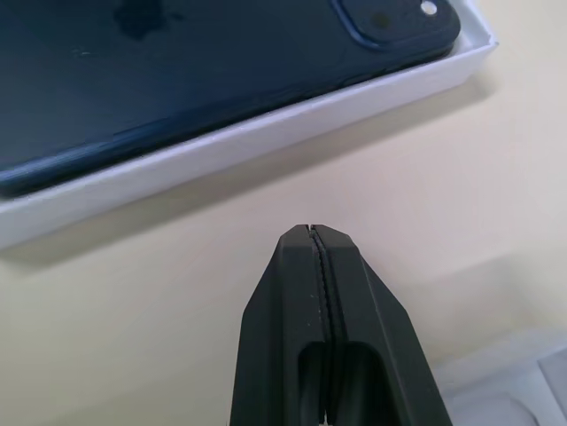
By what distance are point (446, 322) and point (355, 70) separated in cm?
7.9

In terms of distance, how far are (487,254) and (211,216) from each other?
0.088 metres

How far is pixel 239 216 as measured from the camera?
106 millimetres

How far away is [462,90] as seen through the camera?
0.127 meters

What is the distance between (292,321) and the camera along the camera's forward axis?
0.200 ft

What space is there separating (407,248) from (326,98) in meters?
0.053

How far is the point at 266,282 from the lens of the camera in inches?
2.85

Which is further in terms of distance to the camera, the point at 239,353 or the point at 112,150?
the point at 112,150

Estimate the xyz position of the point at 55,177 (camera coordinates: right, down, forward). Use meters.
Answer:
(-0.059, -0.010, 0.092)

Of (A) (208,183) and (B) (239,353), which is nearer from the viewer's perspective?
(B) (239,353)

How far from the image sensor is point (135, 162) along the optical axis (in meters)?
0.090

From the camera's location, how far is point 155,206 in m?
0.104

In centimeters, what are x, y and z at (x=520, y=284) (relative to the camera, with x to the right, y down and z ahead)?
(7.6, 2.2, 10.8)

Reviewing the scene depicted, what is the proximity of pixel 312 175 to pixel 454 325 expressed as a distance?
62 millimetres

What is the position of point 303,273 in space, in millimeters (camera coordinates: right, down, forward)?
(5, 12, 70)

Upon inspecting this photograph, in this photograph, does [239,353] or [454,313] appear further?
[454,313]

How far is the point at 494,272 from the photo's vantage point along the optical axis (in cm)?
10.9

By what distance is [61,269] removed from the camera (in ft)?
0.320

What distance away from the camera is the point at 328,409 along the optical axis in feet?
0.208
